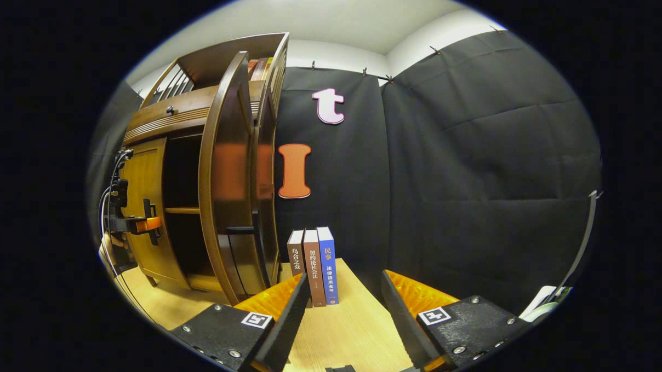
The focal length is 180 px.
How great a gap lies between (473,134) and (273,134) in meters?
0.87

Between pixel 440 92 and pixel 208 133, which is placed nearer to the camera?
pixel 208 133

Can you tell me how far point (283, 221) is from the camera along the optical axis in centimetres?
90.7

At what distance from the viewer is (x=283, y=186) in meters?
0.91

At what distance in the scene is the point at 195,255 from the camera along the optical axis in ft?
1.84

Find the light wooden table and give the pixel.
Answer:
(353, 330)

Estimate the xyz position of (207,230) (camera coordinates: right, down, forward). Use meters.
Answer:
(-0.095, 0.037, 0.106)

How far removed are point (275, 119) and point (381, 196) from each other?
2.361 feet

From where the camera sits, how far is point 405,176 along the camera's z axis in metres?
0.89

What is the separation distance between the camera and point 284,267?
0.79 m

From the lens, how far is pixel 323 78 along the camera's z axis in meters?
0.97

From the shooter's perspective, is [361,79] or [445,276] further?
[361,79]

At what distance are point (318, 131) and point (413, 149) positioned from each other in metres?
0.54

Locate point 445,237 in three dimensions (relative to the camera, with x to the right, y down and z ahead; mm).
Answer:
(502, 256, 621)

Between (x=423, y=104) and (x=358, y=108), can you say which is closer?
(x=423, y=104)

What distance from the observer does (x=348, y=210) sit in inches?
37.25

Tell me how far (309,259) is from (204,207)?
1.279ft

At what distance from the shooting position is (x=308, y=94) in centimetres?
94.2
